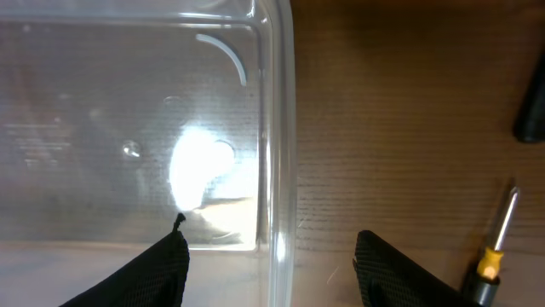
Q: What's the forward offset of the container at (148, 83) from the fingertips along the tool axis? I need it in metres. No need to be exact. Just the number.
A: 0.10
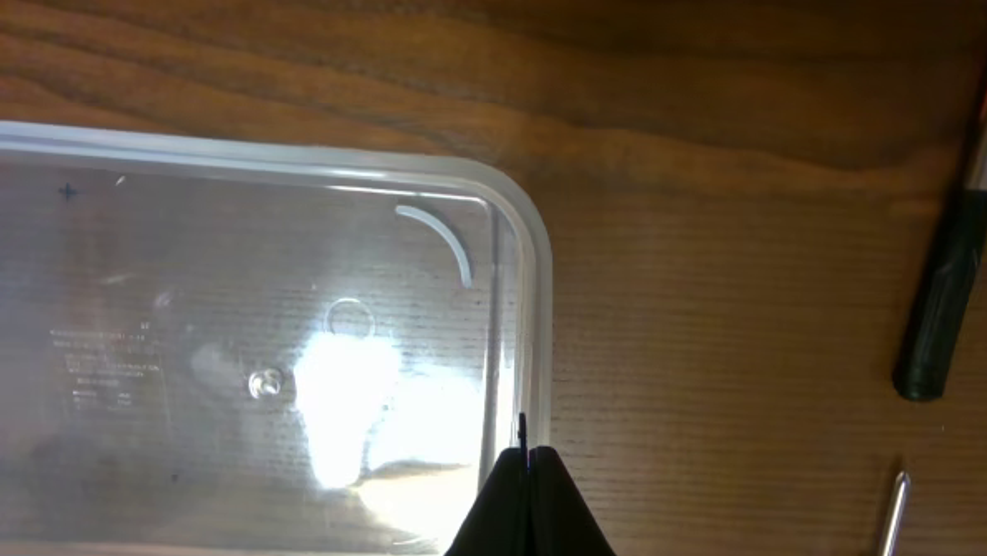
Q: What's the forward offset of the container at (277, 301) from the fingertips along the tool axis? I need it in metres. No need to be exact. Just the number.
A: 0.11
